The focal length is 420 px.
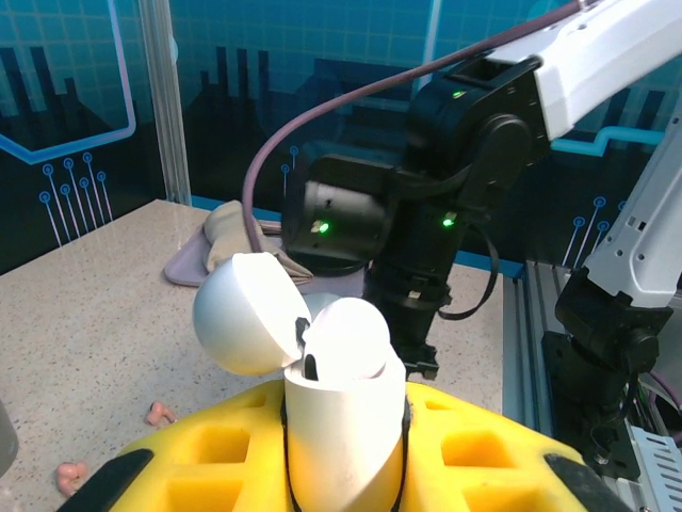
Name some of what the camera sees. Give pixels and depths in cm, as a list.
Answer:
- white charging case (343, 428): 6.9 cm
- lid (240, 314): 7.4 cm

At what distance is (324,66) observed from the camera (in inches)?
27.97

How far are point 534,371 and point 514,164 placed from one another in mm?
353

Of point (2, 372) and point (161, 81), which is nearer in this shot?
point (2, 372)

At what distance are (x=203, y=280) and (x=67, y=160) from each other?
0.314 m

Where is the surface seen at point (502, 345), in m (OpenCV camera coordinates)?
(0.209, 0.116, 0.534)

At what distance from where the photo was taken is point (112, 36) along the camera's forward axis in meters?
0.700

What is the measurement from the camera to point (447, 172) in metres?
0.247

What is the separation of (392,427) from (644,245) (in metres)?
0.377

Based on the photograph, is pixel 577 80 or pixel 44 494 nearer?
pixel 577 80

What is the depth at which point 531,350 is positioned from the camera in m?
0.542

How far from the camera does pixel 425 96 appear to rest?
27.1cm

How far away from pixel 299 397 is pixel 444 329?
51.3 centimetres

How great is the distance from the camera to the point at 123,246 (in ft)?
2.271

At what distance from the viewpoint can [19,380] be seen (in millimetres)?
438

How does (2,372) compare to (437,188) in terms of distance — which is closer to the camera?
(437,188)

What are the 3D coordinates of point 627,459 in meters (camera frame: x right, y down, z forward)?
(0.271, 0.193, 0.389)

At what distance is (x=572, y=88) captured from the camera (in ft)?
0.804
